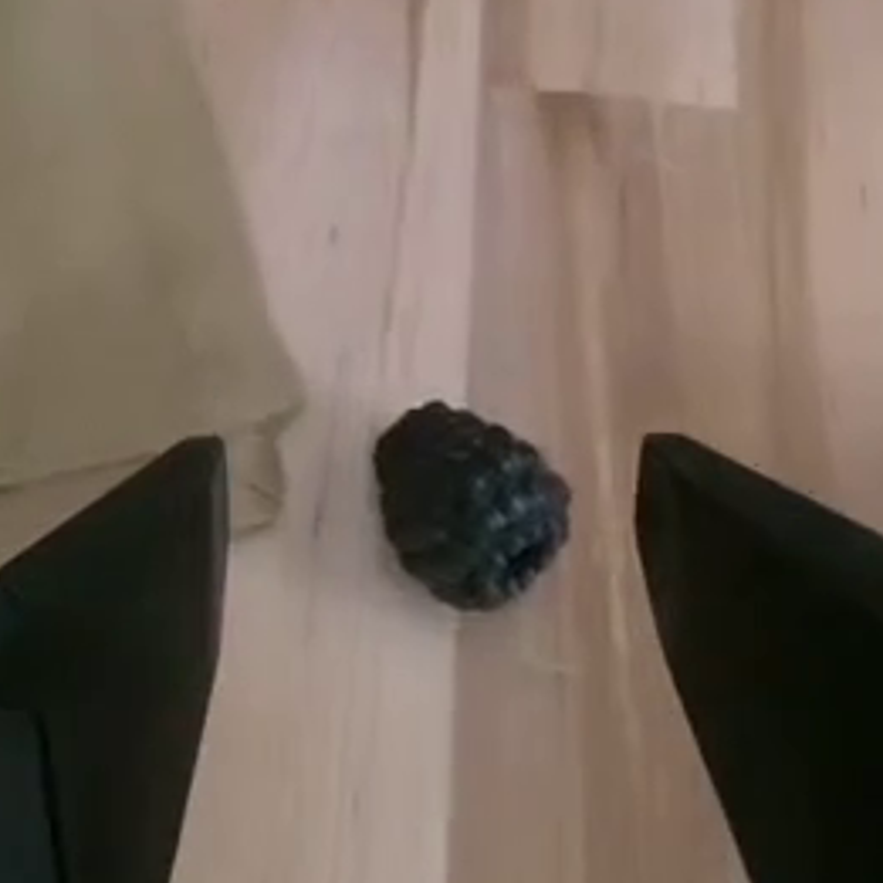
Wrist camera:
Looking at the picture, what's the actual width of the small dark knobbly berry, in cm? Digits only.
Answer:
2.7
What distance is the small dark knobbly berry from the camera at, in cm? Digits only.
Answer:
13.4
